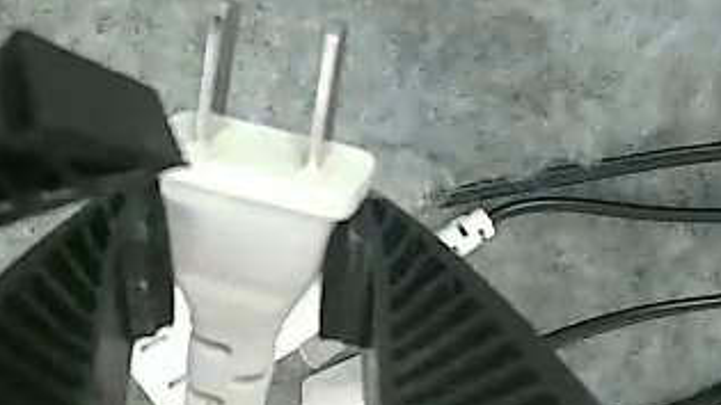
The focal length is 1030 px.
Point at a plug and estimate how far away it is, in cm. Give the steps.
Pixel: (257, 200)
Endpoints: (165, 214), (326, 246)
Size in pixels = √((326 - 165)² + (246 - 214)²) = 164 px
True size ≈ 1.8 cm
Depth = focal length × true size / size in pixels = 1030 × 1.8 / 164 = 11.3 cm
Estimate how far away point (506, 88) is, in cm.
23.0
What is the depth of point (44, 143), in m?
0.08
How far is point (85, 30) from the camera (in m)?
0.22
